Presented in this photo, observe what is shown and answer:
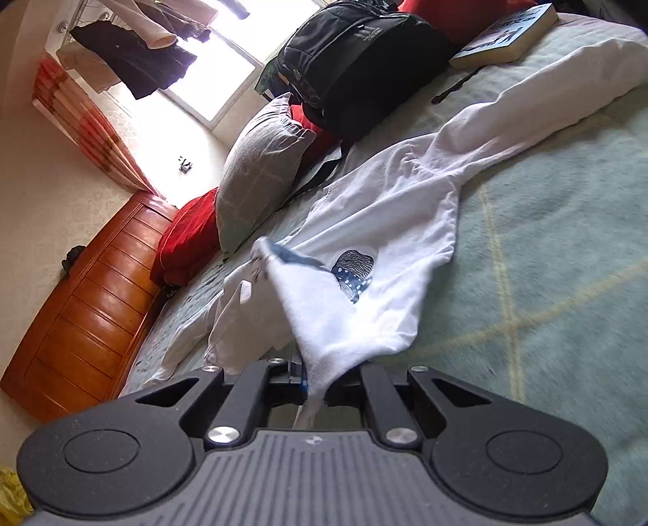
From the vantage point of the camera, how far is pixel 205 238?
3.516 feet

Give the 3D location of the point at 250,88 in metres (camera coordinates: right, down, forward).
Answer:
(-0.545, -1.637, 2.200)

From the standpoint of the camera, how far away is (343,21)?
0.489 m

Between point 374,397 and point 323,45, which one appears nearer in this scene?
point 374,397

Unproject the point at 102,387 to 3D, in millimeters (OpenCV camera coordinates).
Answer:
(-948, 495, 1039)

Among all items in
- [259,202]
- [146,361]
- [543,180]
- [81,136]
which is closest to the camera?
[543,180]

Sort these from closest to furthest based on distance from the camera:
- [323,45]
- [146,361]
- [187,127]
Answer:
[323,45] < [146,361] < [187,127]

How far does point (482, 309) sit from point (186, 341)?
1.826 ft

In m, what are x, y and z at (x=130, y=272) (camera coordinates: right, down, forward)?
(-0.979, -0.026, 1.400)

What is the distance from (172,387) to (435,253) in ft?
0.628

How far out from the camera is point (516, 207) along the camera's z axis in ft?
0.603

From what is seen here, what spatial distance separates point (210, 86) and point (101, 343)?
234.7 cm

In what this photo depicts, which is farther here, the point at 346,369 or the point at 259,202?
the point at 259,202

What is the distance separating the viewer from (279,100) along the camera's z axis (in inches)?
42.25

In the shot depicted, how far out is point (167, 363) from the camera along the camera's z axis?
593 millimetres

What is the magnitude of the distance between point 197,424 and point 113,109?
2.713 metres

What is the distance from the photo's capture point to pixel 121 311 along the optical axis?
1273 mm

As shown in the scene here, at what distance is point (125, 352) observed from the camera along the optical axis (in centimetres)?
119.8

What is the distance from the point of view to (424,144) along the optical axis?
31.7 centimetres

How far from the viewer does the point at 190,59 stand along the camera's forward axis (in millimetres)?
1733

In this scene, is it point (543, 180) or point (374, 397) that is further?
point (543, 180)

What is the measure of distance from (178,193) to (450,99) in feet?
6.843
